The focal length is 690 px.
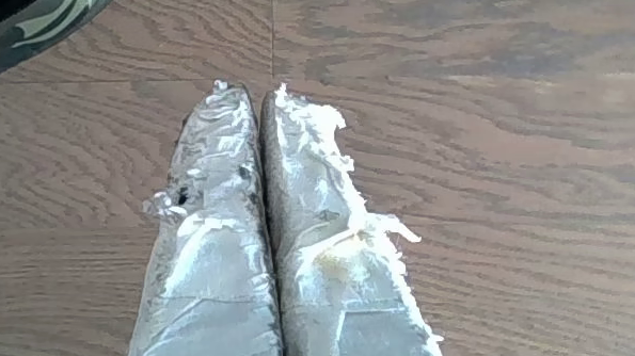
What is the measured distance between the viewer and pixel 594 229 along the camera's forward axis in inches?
24.83

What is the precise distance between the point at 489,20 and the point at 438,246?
0.642ft

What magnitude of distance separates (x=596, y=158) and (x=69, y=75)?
17.81 inches

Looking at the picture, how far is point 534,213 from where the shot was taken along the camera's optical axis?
2.047 ft

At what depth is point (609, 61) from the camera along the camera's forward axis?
2.040 feet

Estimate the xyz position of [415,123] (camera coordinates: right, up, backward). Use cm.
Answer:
(8.0, 4.7, -60.8)

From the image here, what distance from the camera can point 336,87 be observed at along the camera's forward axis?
0.599 meters

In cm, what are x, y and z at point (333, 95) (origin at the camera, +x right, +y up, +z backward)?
(1.1, 7.0, -59.7)

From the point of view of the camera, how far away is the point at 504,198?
2.035 feet

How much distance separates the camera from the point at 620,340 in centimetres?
64.2

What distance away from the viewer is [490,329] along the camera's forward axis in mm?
628

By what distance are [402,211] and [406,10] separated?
6.73 inches

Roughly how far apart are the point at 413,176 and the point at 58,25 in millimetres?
319

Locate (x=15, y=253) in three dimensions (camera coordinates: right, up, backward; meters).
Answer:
(-0.267, -0.068, -0.578)

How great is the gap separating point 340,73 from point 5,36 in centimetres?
27.7

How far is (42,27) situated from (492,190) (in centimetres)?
39.2

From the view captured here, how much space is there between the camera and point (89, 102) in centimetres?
57.6

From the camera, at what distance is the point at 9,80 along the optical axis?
56.7 centimetres
